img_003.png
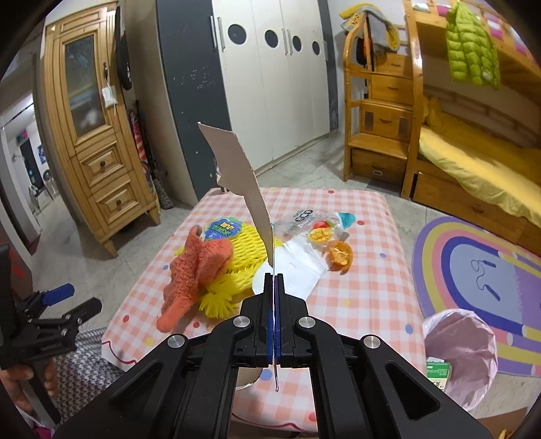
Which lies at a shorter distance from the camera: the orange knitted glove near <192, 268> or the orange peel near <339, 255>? The orange knitted glove
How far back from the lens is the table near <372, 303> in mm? About 244 mm
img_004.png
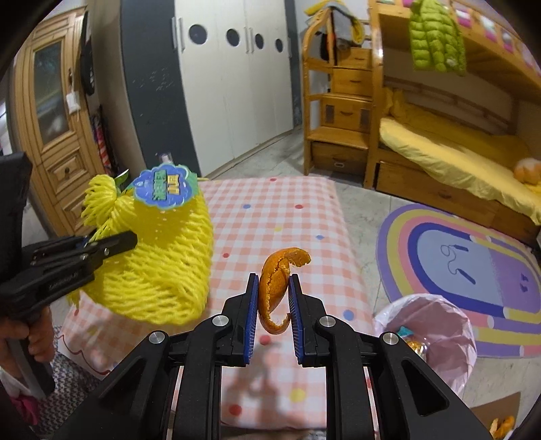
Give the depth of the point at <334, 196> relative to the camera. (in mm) About 437 mm
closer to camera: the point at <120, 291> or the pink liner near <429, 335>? The point at <120, 291>
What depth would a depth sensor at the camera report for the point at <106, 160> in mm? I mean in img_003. About 803 mm
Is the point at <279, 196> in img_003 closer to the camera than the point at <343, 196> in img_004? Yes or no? Yes
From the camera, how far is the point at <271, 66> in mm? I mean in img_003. About 1248 mm
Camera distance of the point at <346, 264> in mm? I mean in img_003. About 291 mm
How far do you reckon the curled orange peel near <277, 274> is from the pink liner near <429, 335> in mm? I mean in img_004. About 519 mm
